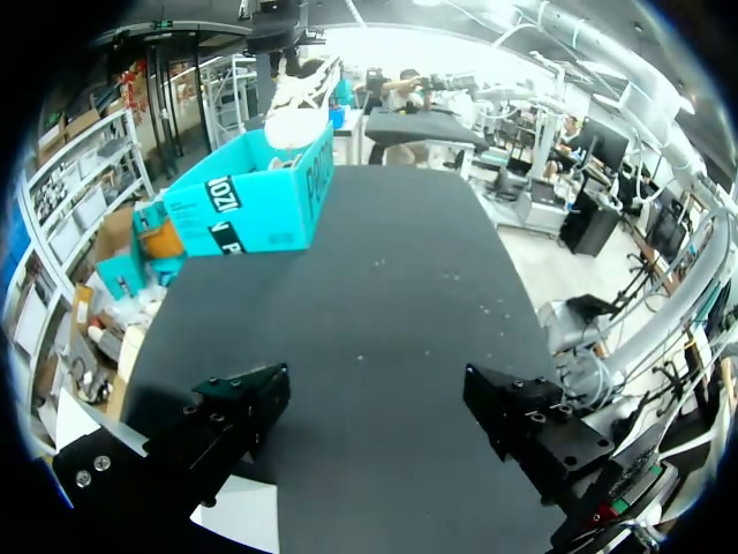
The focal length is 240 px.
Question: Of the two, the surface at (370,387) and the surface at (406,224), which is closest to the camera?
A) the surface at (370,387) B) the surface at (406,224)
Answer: A

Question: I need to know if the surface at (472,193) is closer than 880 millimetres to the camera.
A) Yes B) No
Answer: A

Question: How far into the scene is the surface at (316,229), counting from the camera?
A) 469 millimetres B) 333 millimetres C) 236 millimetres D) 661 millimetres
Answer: A

